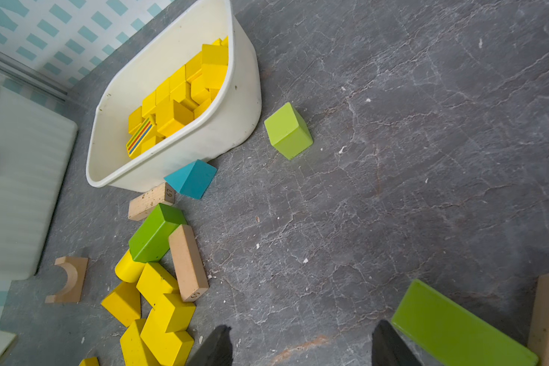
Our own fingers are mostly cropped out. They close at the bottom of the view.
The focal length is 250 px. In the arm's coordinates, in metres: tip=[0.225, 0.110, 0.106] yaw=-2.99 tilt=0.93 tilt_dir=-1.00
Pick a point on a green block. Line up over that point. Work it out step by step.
Green block: pixel (484, 357)
Spot straight below the gripper: (367, 325)
Gap right in the image: about 0.063 m
Gap up in the image: about -0.009 m
Image right, in the arm's axes = (cos(yaw), sin(yaw)) = (cos(-2.99), sin(-2.99)) = (-0.989, -0.151)
Image up, in the arm's axes = (-sin(yaw), cos(yaw)) = (0.151, -0.989)
Move = gap right * image right + gap up * image up = 0.063 * (-0.989, -0.151) + (-0.009) * (0.151, -0.989) = (-0.064, -0.001) m
Goal = tip + move = (0.225, 0.110) + (-0.064, -0.001) = (0.161, 0.109) m
Length of the move = sqrt((-0.064)^2 + (-0.001)^2) = 0.064 m
Lined up before moving (within 0.02 m)? 0.064 >= 0.02, so no
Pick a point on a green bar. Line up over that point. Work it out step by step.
Green bar: pixel (149, 245)
Spot straight below the gripper: (367, 325)
Gap right in the image: about -0.229 m
Gap up in the image: about 0.069 m
Image right, in the arm's axes = (cos(yaw), sin(yaw)) = (cos(-2.99), sin(-2.99)) = (-0.989, -0.151)
Image up, in the arm's axes = (-sin(yaw), cos(yaw)) = (0.151, -0.989)
Move = gap right * image right + gap up * image up = -0.229 * (-0.989, -0.151) + 0.069 * (0.151, -0.989) = (0.237, -0.034) m
Goal = tip + move = (0.225, 0.110) + (0.237, -0.034) = (0.462, 0.076) m
Length of the move = sqrt(0.237^2 + (-0.034)^2) = 0.239 m
Lined up before moving (within 0.02 m)? 0.239 >= 0.02, so no
